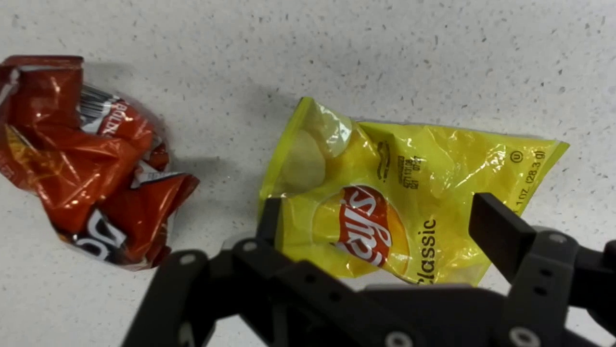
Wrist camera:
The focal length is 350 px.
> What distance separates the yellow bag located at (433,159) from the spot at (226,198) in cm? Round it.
About 13 centimeters, straight-line.
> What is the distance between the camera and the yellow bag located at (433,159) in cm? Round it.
Its depth is about 19 centimeters.
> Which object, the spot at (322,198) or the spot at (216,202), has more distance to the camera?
That's the spot at (216,202).
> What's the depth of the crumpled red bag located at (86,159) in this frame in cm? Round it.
That's 17 centimeters.
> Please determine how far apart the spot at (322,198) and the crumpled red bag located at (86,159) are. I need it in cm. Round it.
12 centimeters
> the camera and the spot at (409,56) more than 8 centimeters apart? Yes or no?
Yes.
